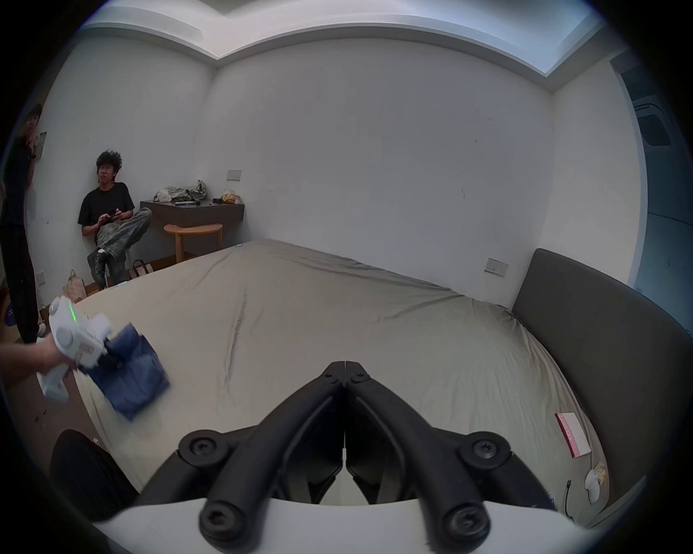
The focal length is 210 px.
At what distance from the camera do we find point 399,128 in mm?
1082

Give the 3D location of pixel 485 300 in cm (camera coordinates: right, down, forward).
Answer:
(100.0, 16.5, 125.5)

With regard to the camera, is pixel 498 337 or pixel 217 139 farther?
pixel 217 139

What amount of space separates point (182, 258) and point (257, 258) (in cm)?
55.4

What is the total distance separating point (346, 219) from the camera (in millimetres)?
1367

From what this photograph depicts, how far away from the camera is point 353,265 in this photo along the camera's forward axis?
1338mm

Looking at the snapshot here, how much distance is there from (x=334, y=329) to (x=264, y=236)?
1225 mm

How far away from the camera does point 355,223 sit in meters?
1.36

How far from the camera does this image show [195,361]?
393 mm

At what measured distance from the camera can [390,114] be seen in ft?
3.48

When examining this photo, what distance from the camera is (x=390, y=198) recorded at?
1.25 metres

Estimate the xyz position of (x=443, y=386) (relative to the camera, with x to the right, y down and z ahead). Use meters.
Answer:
(0.280, 0.318, 0.497)

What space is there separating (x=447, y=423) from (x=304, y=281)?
2.657 feet

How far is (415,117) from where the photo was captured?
1027 millimetres

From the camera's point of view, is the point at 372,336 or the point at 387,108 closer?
the point at 372,336

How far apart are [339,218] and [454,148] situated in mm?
921

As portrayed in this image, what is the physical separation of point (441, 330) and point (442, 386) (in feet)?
1.07

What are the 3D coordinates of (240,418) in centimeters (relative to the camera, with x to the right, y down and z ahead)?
(-21.4, 28.2, 31.1)

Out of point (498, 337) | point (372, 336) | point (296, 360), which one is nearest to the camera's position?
point (296, 360)

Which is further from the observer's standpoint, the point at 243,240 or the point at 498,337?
the point at 243,240

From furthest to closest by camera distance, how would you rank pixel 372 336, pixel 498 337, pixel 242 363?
pixel 498 337
pixel 372 336
pixel 242 363

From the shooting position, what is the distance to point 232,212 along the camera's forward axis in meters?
1.44

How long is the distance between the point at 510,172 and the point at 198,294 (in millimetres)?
1852
